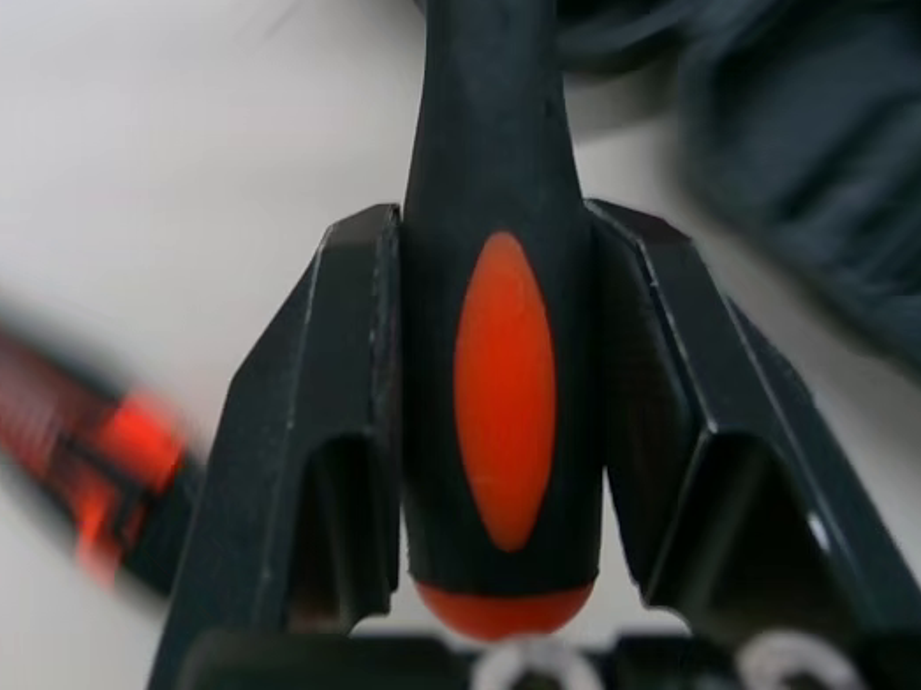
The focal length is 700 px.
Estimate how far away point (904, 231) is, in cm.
15.8
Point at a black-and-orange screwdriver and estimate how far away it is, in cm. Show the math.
Pixel: (499, 286)
Opposite edges: (402, 242), (592, 241)
Size in pixels = √((592 - 402)² + (242 - 241)²) = 190 px
Real size ≈ 2.1 cm
Distance = focal length × real size / size in pixels = 700 × 2.1 / 190 = 7.7 cm
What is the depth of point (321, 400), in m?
0.058
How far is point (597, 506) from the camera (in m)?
0.076
